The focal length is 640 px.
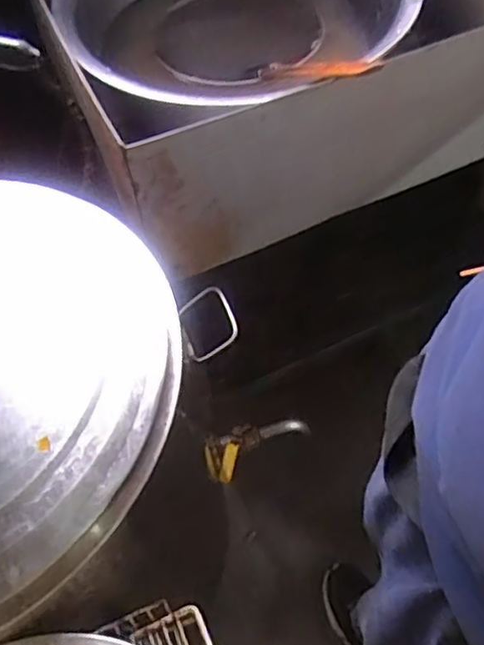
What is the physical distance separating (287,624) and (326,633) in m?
0.081

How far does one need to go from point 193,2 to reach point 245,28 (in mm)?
107

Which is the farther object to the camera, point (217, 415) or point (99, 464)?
point (217, 415)

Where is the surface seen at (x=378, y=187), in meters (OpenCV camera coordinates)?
(0.207, -0.205, 0.954)

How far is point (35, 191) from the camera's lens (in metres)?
0.779

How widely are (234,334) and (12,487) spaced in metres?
0.312

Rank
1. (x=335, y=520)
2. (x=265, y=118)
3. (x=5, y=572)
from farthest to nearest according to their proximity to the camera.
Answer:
1. (x=335, y=520)
2. (x=265, y=118)
3. (x=5, y=572)

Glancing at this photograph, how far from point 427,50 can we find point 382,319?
2.439 feet

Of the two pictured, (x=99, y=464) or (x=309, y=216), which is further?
(x=309, y=216)

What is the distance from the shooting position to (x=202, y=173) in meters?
0.780

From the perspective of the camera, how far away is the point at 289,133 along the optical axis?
0.785 m

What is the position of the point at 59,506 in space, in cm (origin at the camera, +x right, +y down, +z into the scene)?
(-15.9, 16.0, 55.9)

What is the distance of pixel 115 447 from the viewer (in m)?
0.587

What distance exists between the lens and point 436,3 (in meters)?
0.982

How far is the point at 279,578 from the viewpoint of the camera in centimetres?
129.1

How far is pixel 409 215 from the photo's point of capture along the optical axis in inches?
61.73

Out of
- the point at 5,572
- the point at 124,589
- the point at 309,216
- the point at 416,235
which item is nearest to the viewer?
the point at 5,572

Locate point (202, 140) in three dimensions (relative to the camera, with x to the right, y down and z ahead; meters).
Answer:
(-0.046, -0.212, 0.735)

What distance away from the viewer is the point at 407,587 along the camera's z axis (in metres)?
0.453

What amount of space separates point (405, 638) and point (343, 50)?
919 mm

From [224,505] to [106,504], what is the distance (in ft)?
2.541

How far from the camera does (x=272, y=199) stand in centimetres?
87.1

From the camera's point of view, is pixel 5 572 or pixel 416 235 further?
pixel 416 235
